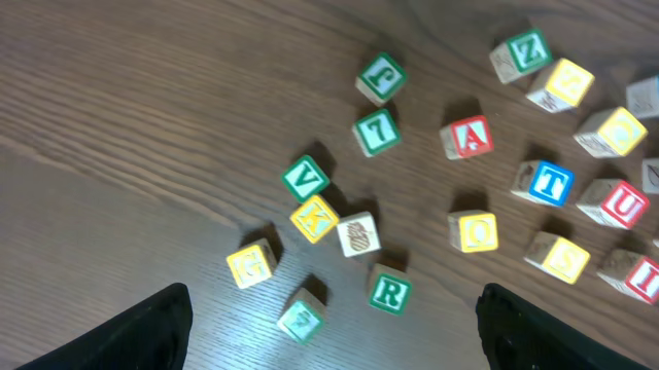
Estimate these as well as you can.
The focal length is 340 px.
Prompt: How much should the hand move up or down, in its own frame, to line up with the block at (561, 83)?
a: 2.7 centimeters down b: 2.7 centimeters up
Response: b: 2.7 centimeters up

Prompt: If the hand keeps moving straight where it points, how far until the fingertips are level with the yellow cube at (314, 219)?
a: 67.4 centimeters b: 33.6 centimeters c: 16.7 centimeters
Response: c: 16.7 centimeters

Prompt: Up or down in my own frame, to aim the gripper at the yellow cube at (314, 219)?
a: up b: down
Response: b: down

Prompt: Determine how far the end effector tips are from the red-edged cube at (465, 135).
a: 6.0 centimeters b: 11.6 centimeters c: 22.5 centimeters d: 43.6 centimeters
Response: c: 22.5 centimeters

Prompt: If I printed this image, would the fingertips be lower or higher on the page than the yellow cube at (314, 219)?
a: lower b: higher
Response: a: lower

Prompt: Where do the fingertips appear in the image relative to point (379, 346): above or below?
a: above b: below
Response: a: above

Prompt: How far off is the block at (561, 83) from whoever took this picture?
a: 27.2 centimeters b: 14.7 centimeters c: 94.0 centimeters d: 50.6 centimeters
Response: a: 27.2 centimeters

